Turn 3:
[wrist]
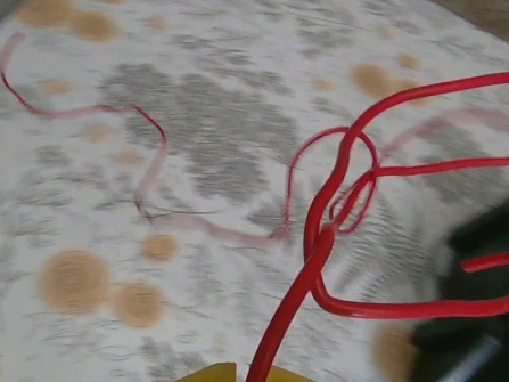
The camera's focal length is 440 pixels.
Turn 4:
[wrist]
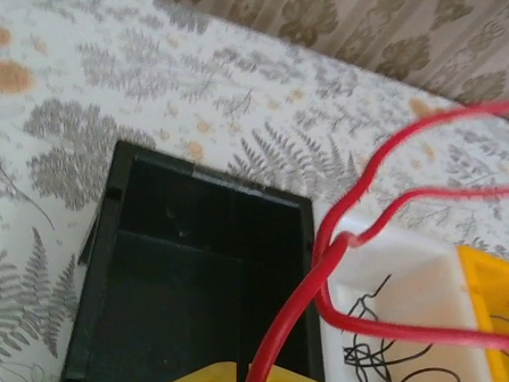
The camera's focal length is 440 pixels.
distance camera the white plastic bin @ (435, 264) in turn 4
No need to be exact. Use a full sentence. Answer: The distance from the camera to the white plastic bin @ (435, 264) in turn 4 comes out to 313 mm.
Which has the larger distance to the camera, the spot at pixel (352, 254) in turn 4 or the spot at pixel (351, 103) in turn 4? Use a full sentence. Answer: Measured from the camera, the farther of the spot at pixel (352, 254) in turn 4 and the spot at pixel (351, 103) in turn 4 is the spot at pixel (351, 103) in turn 4.
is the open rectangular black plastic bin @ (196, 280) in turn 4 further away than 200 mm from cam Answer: yep
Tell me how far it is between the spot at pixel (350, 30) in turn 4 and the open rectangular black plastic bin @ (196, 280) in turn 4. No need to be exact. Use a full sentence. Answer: The spot at pixel (350, 30) in turn 4 and the open rectangular black plastic bin @ (196, 280) in turn 4 sit about 367 mm from each other.
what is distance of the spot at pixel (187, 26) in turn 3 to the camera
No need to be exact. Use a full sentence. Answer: Relative to the camera, the spot at pixel (187, 26) in turn 3 sits at a depth of 376 mm.
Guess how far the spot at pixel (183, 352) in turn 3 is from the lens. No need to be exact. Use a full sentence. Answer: From where the picture was taken, the spot at pixel (183, 352) in turn 3 is about 256 mm away.
